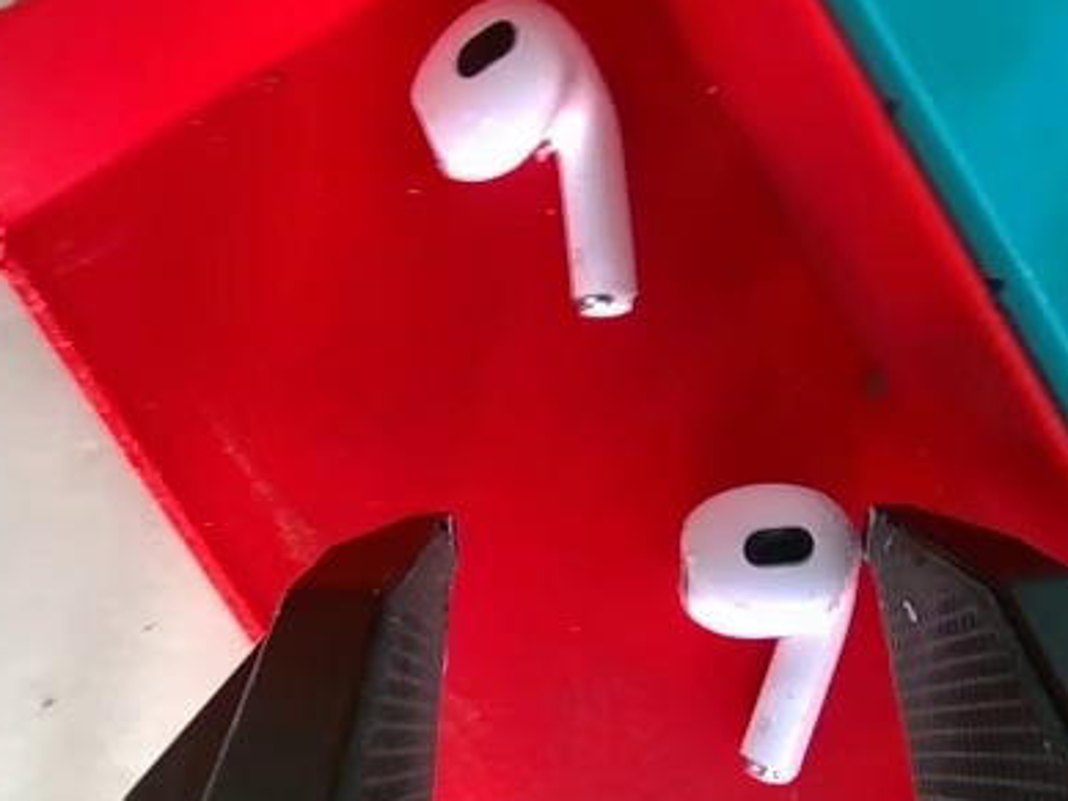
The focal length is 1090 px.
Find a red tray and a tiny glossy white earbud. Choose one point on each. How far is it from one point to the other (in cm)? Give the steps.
Red tray: at (323, 334), depth: about 12.2 cm
Tiny glossy white earbud: at (510, 86), depth: about 10.7 cm
Offset in the image plane: about 3.2 cm
Depth offset = 12.2 - 10.7 = 1.5 cm
Straight-line distance = sqrt(offset in the image plane^2 + depth offset^2) = sqrt(3.2^2 + 1.5^2) = 3.5 cm
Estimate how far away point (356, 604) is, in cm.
7.7
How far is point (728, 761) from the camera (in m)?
0.125
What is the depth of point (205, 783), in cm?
6.4
